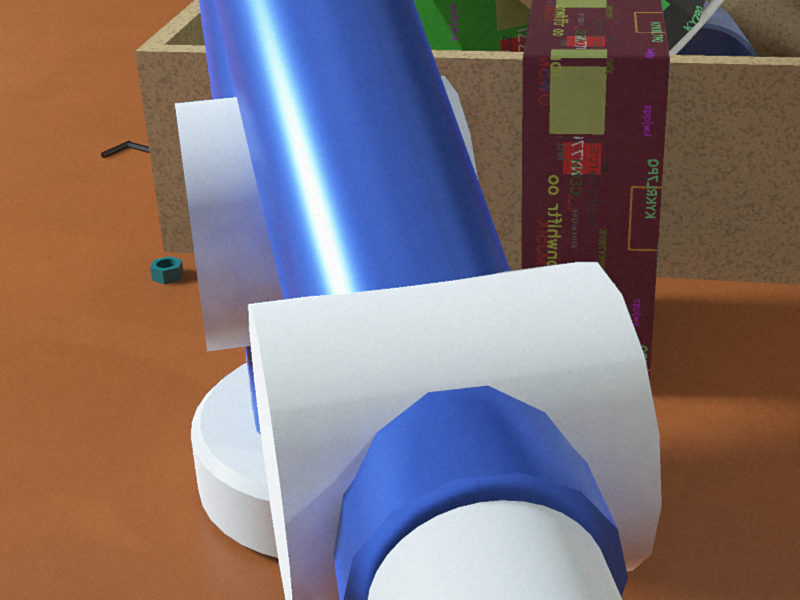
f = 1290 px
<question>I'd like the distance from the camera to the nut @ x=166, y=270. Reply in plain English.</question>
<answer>The distance from the camera to the nut @ x=166, y=270 is 70.6 centimetres.</answer>
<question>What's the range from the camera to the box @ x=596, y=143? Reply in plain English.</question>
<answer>From the lens, the box @ x=596, y=143 is about 53.7 centimetres away.</answer>
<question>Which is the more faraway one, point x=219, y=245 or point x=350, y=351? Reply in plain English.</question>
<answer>Between point x=219, y=245 and point x=350, y=351, the greater distance from the camera belongs to point x=219, y=245.</answer>
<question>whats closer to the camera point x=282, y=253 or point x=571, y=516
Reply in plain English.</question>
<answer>Of point x=282, y=253 and point x=571, y=516, nearest the camera position is point x=571, y=516.</answer>
